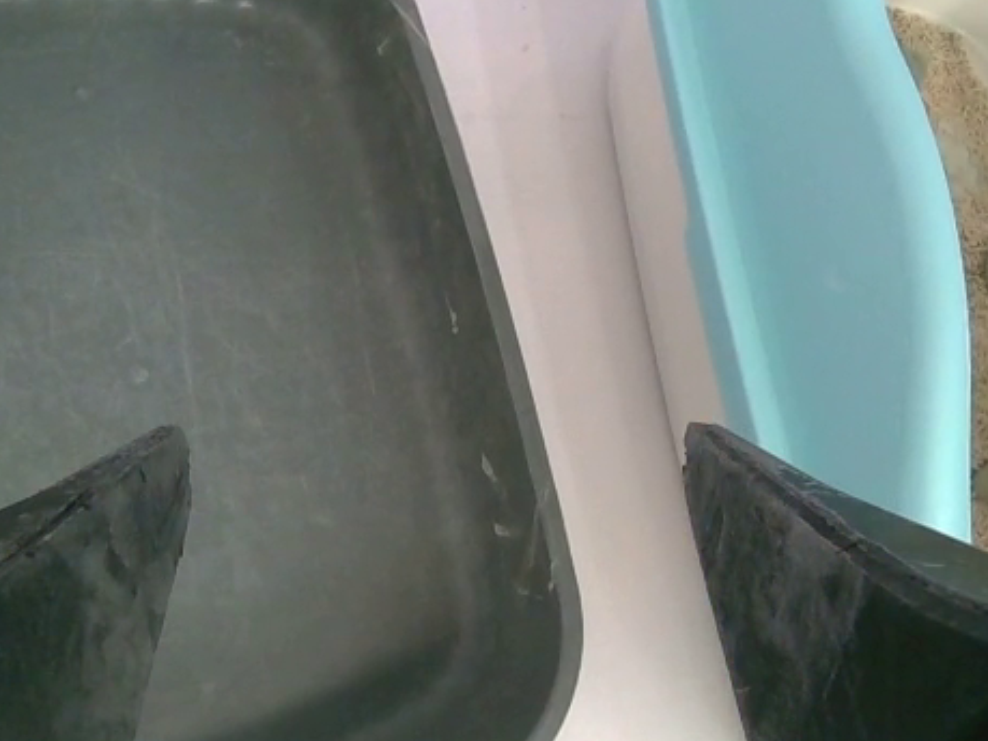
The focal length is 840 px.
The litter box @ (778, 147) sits 299 mm from the camera.
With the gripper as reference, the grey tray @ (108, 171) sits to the left.
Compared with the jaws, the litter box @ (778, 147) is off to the right.
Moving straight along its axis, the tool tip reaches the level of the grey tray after 186 mm.
